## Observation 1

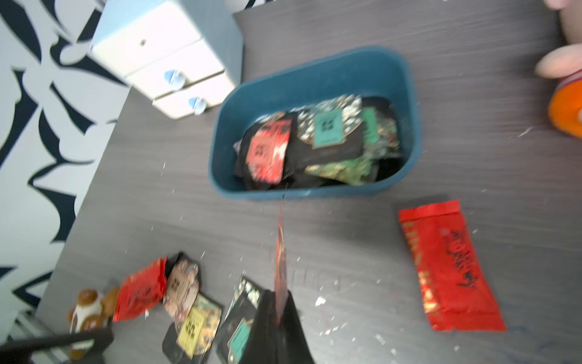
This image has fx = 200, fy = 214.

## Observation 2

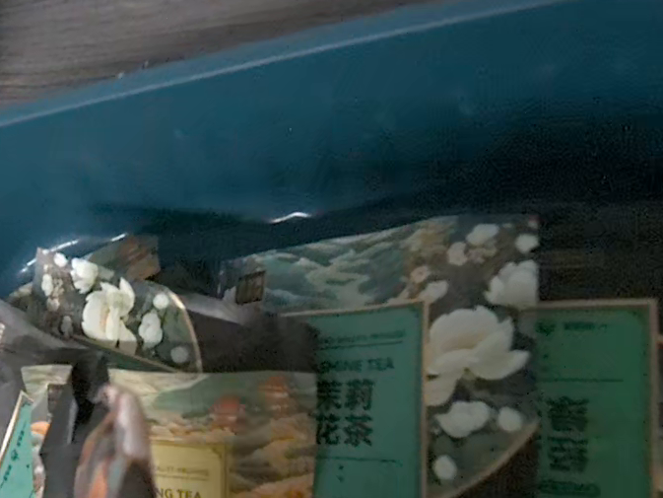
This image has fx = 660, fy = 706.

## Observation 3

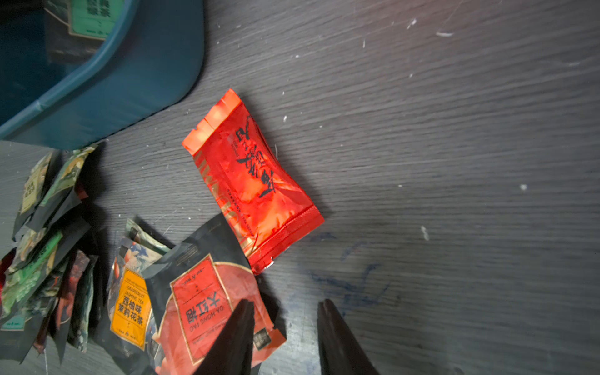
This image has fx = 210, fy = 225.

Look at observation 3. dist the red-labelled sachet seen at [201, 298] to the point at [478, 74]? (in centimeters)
roughly 18.8 centimeters
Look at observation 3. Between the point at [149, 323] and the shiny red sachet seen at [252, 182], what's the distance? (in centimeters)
roughly 12.9 centimeters
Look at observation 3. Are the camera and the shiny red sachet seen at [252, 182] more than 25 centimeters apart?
no
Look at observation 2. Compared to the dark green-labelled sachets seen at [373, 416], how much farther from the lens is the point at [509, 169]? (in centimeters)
roughly 3.9 centimeters
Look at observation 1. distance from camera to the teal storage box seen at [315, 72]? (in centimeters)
roughly 26.5 centimeters
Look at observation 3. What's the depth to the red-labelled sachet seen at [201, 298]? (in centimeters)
roughly 13.1 centimeters
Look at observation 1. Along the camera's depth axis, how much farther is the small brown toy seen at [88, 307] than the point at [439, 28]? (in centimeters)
roughly 4.8 centimeters
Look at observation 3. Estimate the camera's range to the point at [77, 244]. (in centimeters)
roughly 20.1 centimeters
